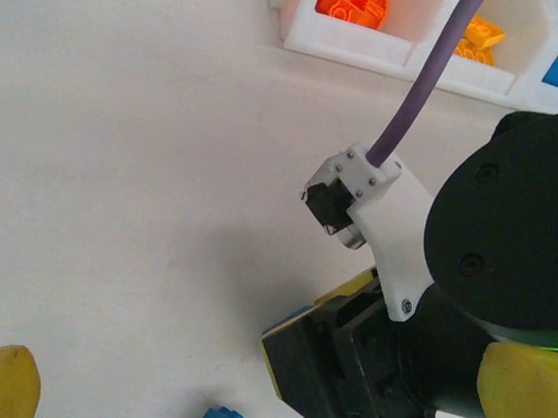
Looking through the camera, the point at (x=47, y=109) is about 10.0 in away.
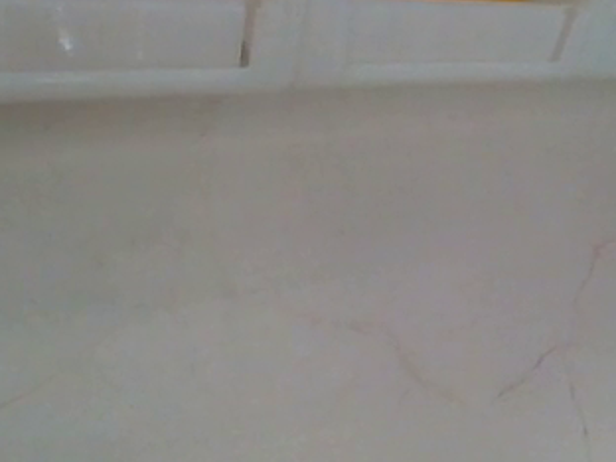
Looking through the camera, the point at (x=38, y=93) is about 8.2 in away.
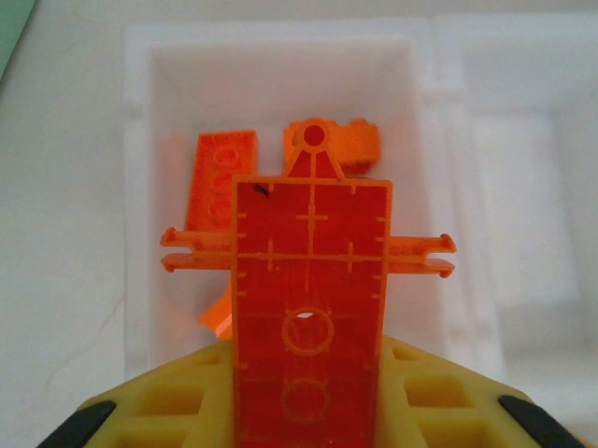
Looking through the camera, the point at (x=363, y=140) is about 7.2 in away.
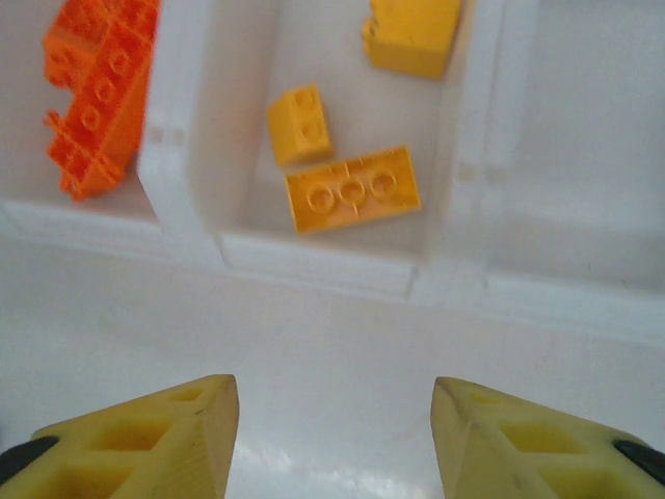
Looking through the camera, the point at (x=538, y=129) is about 8.4 in away.
